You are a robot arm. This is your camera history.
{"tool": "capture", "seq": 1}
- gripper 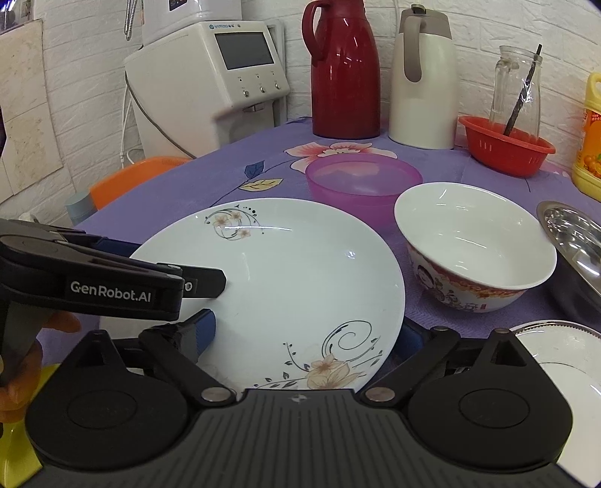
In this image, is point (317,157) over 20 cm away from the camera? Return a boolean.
true

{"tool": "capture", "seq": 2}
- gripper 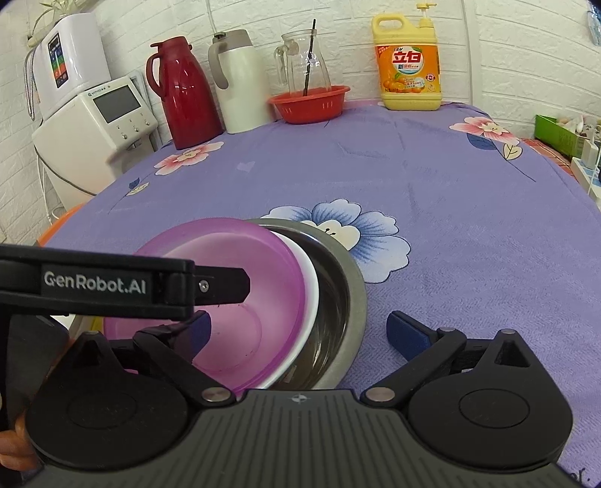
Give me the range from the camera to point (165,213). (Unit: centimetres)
34.0

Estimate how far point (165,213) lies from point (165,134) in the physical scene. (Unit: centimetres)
64.7

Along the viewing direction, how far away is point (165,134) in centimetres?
81.9

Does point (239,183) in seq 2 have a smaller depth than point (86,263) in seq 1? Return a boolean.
false

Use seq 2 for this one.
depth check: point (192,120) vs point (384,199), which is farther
point (192,120)

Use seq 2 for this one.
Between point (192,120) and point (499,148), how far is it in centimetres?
66.0

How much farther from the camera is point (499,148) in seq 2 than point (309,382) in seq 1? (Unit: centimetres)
19.9

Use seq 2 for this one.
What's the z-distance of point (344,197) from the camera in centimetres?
28.0

